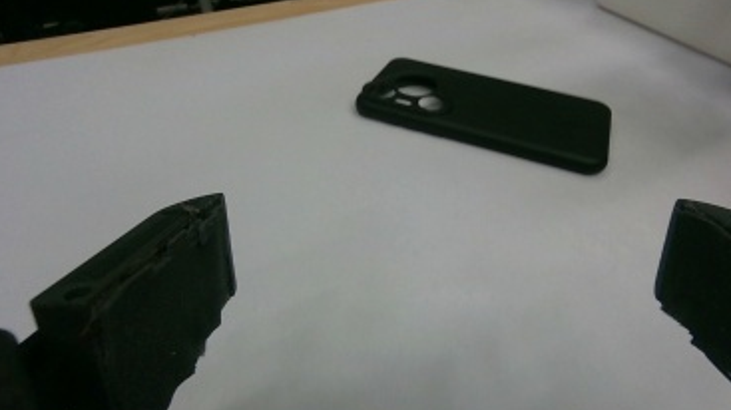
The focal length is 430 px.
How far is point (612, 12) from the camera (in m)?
0.446
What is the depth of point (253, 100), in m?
0.302
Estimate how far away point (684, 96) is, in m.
0.331
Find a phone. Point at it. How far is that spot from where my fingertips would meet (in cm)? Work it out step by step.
Where the fingertips would meet: pixel (441, 226), depth ~ 11.4 cm
Phone: pixel (532, 122), depth ~ 27.9 cm
Ahead = object depth - fingertip depth = 27.9 - 11.4 = 16.5 cm
Right of the fingertips ~ 7.3 cm
Down from the fingertips ~ -5.6 cm
Total distance = sqrt(ahead**2 + right**2 + down**2) = sqrt(16.5**2 + 7.3**2 + (-5.6)**2) = 18.9 cm
